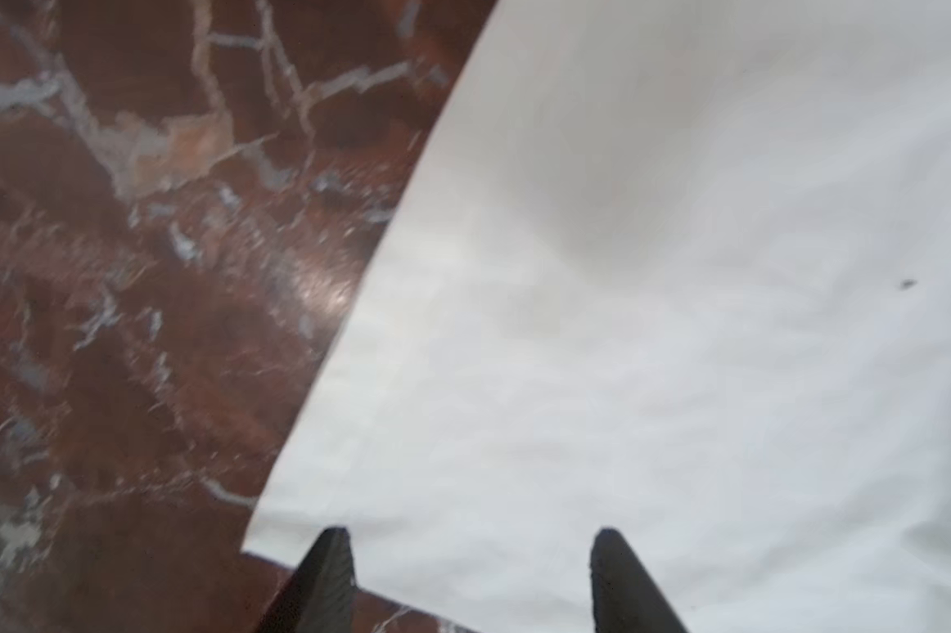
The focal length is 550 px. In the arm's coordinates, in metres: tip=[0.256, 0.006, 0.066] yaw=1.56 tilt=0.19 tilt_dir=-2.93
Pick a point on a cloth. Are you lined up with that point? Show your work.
Cloth: at (817, 285)
Spot straight below the gripper: (481, 383)
Gap right in the image ≈ 0.085 m
Gap up in the image ≈ 0.029 m
Image right, in the arm's axes = (cos(yaw), sin(yaw)) = (cos(1.56), sin(1.56)) = (0.011, 1.000)
Image up, in the arm's axes = (-sin(yaw), cos(yaw)) = (-1.000, 0.011)
Move = gap right · image right + gap up · image up = 0.085 · (0.011, 1.000) + 0.029 · (-1.000, 0.011) = (-0.028, 0.085) m
Goal = tip + move = (0.256, 0.006) + (-0.028, 0.085) = (0.228, 0.091) m
Distance to move = √((-0.028)² + 0.085²) = 0.089 m
Lined up (within 0.02 m)? 0.089 ≥ 0.02, so no
